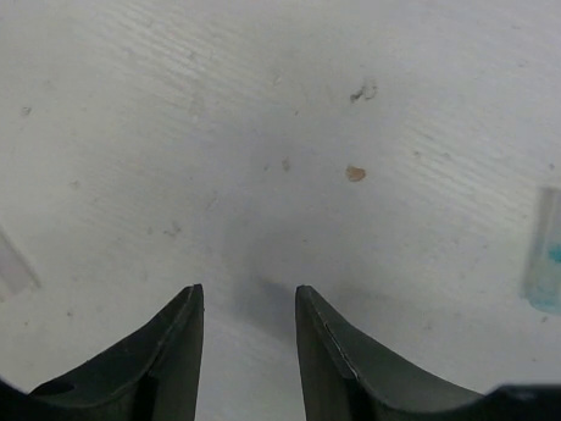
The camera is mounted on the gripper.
(1) What distance is the surface at column 539, row 328 from the camera at? Tell me briefly.
Solution: I'd estimate 16.8 cm.
(2) Quick one: the surface at column 395, row 60 nearer the lens than the surface at column 65, row 272?
Solution: Yes.
(3) distance from camera to the surface at column 128, row 419? Tell me briefly.
Solution: Estimated at 7.2 cm.
(4) How far away does the surface at column 451, row 192 sit from the point where this was shot? Tell me briefly.
Solution: The depth is 16.5 cm.
